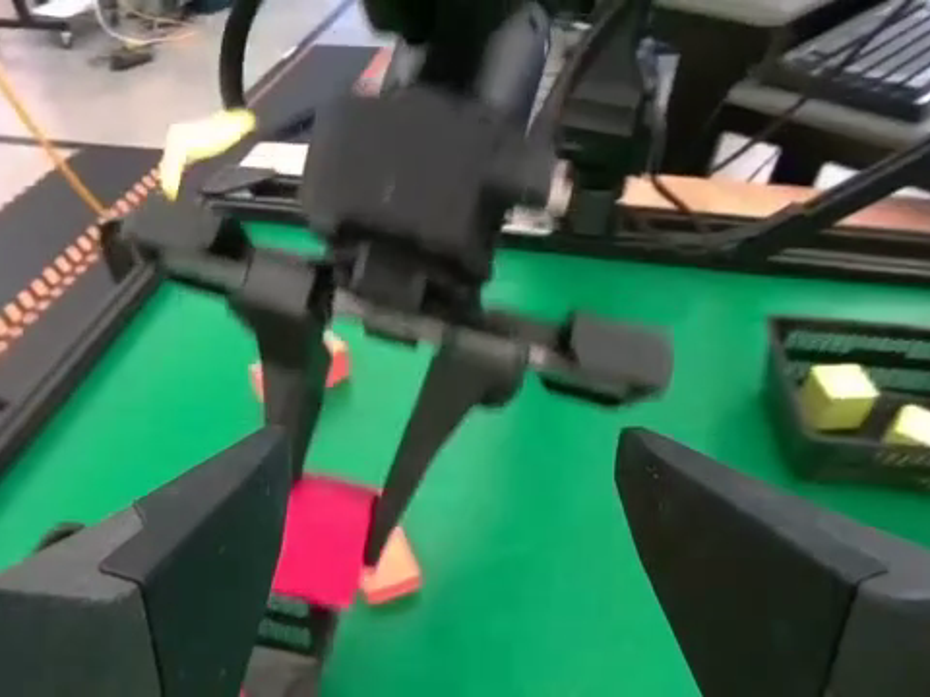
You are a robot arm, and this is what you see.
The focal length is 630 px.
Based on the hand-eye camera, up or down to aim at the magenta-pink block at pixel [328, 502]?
down
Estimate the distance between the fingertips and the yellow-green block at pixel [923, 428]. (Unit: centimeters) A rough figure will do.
40 cm
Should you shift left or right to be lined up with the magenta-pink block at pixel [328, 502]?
left
